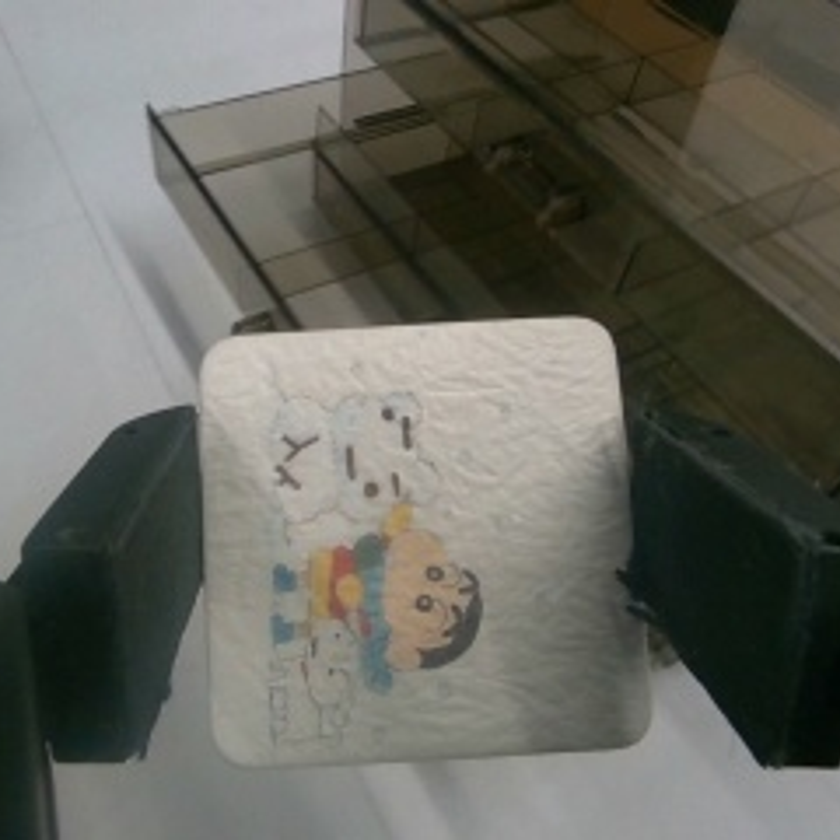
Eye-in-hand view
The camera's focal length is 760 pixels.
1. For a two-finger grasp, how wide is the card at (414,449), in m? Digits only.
0.048
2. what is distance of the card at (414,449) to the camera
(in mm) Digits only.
87
